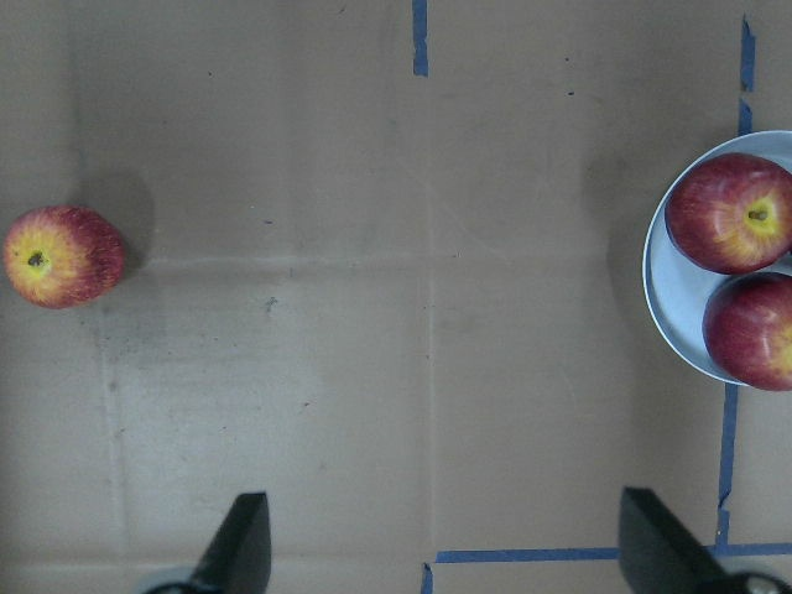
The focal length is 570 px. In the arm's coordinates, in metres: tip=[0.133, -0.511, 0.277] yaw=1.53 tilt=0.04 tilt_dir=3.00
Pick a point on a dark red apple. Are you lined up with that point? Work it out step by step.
Dark red apple: at (730, 209)
Spot straight below the gripper: (416, 352)
Offset right in the image: about 0.192 m
Offset up in the image: about 0.097 m
Image right, in the arm's axes = (cos(yaw), sin(yaw)) = (cos(1.53), sin(1.53)) = (0.041, 0.999)
Image up, in the arm's axes = (-sin(yaw), cos(yaw)) = (-0.999, 0.041)
Move = offset right * image right + offset up * image up = 0.192 * (0.041, 0.999) + 0.097 * (-0.999, 0.041) = (-0.089, 0.196) m
Target = tip + move = (0.133, -0.511) + (-0.089, 0.196) = (0.044, -0.315) m
Distance to move = sqrt((-0.089)^2 + 0.196^2) = 0.215 m
Lined up (within 0.02 m)? 0.215 >= 0.02, so no
